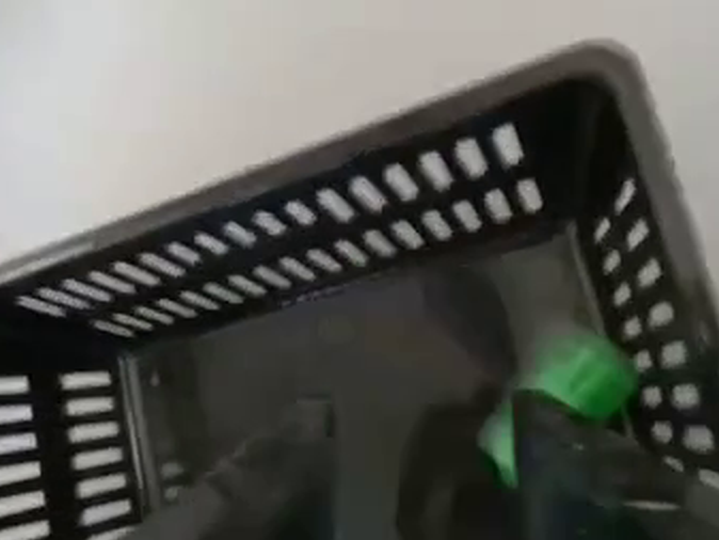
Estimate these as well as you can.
The 3D distance between the spot at (683, 141) and the spot at (391, 7) comes to 8.0 cm.
Along the camera's viewing axis, the spot at (683, 141) is 15.3 cm out.
Checking the spot at (220, 370) against the spot at (453, 519), the farther from the camera turns out to be the spot at (220, 370).
The spot at (220, 370) lies at a distance from the spot at (542, 33) of about 11.8 cm.
